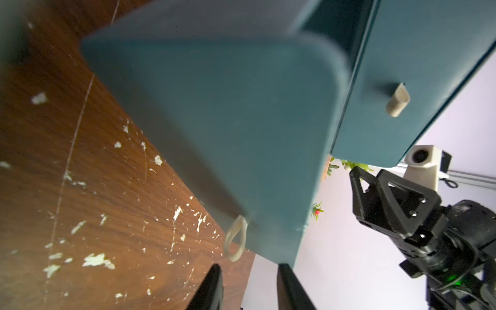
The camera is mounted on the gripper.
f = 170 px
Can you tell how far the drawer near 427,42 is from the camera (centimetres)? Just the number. 11.9
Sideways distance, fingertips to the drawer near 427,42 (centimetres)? 12.3 to the right
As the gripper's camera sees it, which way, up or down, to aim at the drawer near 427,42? up
